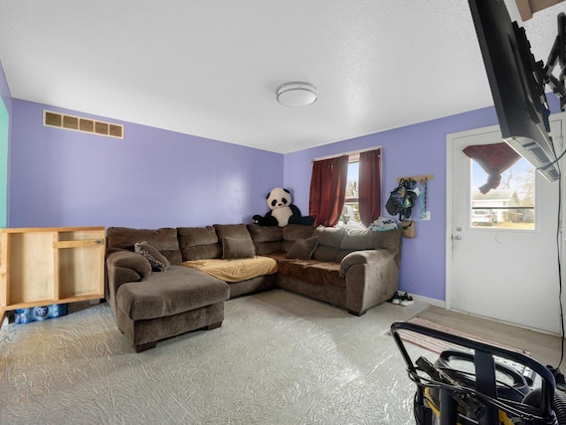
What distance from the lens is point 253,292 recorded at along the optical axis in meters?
3.78

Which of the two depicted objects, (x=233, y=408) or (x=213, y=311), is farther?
(x=213, y=311)

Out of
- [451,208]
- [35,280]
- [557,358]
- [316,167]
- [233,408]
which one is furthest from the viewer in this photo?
[316,167]

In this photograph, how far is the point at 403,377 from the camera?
1.85 metres

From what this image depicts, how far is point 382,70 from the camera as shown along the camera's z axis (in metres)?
2.27

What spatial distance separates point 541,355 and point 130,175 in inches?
187

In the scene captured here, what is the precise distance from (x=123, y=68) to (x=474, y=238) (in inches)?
155

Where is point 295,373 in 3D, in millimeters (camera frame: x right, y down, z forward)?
(93, 1143, 1896)

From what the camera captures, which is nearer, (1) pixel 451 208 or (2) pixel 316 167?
(1) pixel 451 208

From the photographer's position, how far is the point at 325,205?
15.2 ft

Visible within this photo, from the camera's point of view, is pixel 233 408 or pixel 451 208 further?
pixel 451 208

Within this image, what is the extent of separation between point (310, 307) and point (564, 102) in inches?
110

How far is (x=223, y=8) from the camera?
1.64 metres

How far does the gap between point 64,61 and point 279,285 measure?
11.1 ft

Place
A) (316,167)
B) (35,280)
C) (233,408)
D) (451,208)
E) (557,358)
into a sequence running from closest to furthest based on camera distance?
(233,408)
(557,358)
(35,280)
(451,208)
(316,167)

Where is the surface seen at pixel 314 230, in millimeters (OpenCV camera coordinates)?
(544, 304, 4536)

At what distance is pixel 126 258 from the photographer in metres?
2.62

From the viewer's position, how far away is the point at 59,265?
102 inches

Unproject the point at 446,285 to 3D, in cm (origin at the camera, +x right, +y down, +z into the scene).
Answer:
(198, 88, 322)

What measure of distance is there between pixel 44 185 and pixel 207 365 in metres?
2.84

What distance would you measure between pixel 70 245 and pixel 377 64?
10.6ft

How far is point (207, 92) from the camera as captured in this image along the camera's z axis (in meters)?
2.76

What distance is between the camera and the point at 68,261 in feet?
8.75
